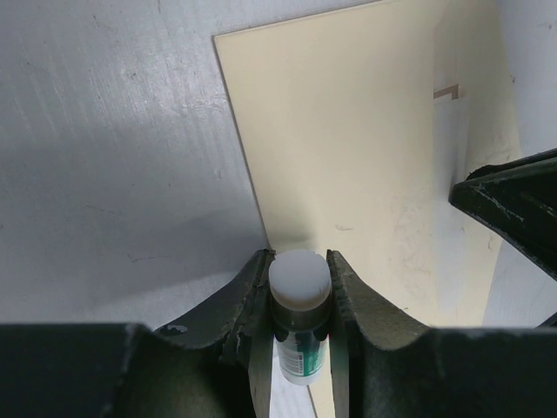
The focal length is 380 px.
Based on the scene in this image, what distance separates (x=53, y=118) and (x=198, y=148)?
42mm

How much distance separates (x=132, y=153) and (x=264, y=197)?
0.05 m

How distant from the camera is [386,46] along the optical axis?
5.93 inches

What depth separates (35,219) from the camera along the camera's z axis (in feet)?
0.39

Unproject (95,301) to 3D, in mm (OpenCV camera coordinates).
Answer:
(-62, 31, 132)

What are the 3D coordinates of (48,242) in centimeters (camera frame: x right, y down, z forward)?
(-7.0, 1.0, 12.1)

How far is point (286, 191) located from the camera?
0.15 metres

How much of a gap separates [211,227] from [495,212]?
13.0 cm

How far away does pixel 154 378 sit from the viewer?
4.1cm

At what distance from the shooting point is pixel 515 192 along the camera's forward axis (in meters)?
0.16

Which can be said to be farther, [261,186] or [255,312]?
[261,186]

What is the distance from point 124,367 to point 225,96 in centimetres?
10.9

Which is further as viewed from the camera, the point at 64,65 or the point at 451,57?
the point at 451,57

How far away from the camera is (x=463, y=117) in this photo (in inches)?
7.15

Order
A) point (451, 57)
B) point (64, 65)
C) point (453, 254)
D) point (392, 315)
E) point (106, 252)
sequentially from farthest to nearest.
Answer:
point (453, 254), point (451, 57), point (106, 252), point (64, 65), point (392, 315)

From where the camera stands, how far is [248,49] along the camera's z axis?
0.420 feet

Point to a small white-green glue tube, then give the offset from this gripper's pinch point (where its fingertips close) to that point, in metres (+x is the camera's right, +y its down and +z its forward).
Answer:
(301,287), offset (-0.003, 0.002, -0.045)

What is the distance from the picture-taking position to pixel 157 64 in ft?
0.39
